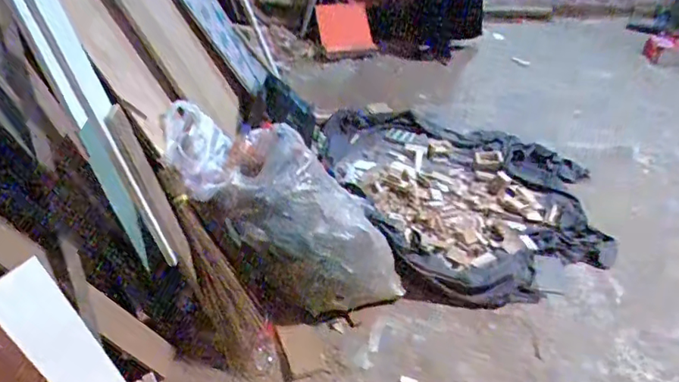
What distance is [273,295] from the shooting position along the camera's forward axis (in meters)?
1.57

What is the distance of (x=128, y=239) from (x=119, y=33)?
62.4 cm

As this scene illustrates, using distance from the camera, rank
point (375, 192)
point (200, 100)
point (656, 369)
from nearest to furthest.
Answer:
point (656, 369) < point (200, 100) < point (375, 192)

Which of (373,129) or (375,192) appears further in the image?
(373,129)

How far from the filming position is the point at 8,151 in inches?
50.85

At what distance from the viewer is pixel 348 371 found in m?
1.50

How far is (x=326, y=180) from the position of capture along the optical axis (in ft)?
5.34

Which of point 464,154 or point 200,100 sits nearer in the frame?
point 200,100

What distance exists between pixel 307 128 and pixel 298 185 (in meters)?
0.90

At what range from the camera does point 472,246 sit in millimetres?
1847

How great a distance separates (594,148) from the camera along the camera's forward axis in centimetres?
259.2

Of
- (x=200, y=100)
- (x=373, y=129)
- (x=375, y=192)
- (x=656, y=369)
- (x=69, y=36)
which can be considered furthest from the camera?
(x=373, y=129)

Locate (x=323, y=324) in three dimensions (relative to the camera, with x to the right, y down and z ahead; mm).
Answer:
(-47, 405, 1613)

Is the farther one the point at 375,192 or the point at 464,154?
the point at 464,154

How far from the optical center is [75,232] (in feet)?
4.52

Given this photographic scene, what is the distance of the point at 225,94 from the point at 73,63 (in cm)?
124.0

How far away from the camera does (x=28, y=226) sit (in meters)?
1.34

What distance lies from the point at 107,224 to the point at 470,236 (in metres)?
1.21

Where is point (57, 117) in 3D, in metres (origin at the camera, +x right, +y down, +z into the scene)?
(-0.696, -0.180, 1.307)

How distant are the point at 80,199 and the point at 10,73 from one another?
13.44 inches

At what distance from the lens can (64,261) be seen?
1385 mm

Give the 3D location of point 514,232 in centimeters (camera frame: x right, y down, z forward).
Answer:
(64.6, 15.3, 196.1)

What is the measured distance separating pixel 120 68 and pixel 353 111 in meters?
1.32
